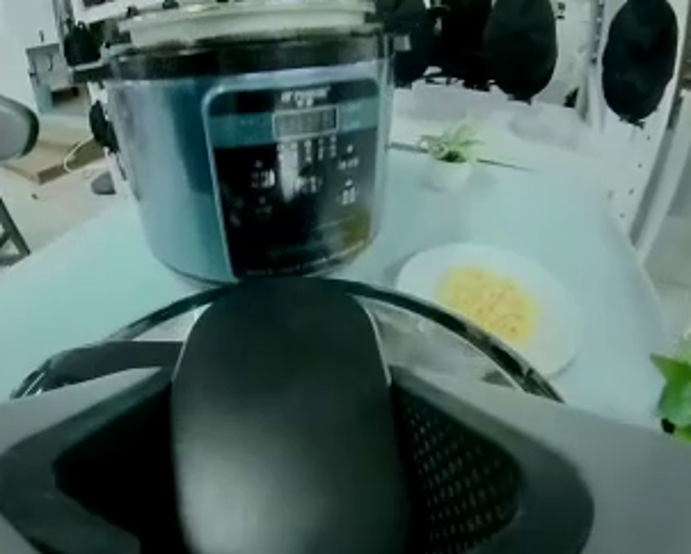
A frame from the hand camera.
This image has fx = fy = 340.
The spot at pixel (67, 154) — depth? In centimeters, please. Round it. 198 cm
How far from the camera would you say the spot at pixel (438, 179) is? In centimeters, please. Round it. 44 cm
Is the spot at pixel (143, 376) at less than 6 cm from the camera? No
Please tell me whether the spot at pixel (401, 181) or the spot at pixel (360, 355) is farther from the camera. The spot at pixel (401, 181)
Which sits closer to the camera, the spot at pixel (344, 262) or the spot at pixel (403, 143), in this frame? The spot at pixel (344, 262)
